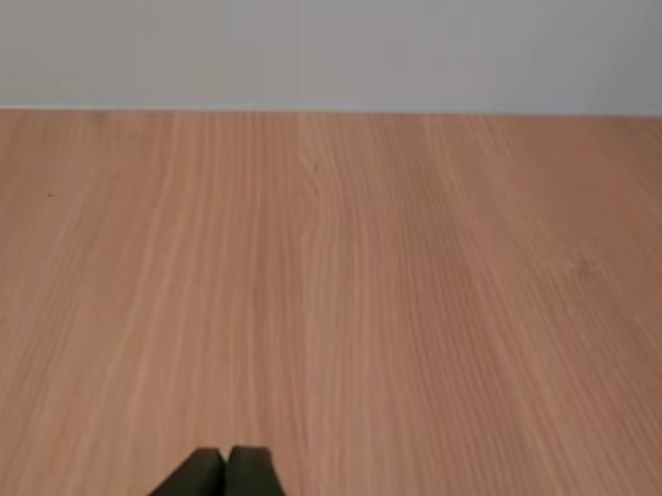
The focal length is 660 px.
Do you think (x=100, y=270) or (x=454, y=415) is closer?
(x=454, y=415)

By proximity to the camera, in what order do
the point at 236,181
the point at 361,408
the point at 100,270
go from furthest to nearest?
the point at 236,181 → the point at 100,270 → the point at 361,408

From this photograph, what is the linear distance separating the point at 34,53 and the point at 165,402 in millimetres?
272

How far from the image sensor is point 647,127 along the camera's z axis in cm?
45.7

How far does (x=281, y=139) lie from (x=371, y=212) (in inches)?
3.59

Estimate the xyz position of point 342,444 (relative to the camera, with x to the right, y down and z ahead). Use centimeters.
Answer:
(0.4, 7.4, 24.4)

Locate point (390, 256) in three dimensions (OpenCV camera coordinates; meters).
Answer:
(0.030, 0.005, 0.334)

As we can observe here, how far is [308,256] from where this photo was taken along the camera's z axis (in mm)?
330

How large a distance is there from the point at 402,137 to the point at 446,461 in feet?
0.785

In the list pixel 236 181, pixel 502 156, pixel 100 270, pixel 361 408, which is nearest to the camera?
pixel 361 408

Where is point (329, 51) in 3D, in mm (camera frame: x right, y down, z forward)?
(-1, -124, 426)

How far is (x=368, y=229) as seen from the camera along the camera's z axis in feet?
1.147

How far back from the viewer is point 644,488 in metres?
0.237

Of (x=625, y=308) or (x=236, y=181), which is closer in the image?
(x=625, y=308)

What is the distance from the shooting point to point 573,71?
44.7 centimetres

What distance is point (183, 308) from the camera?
295mm

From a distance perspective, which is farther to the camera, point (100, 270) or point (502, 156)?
point (502, 156)

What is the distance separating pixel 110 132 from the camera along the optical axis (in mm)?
415

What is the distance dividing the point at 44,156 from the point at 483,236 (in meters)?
0.259

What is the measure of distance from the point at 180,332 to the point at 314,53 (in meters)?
0.221

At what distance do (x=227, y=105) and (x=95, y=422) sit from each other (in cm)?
25.9

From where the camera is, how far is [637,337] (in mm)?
298

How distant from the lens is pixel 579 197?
0.386 metres
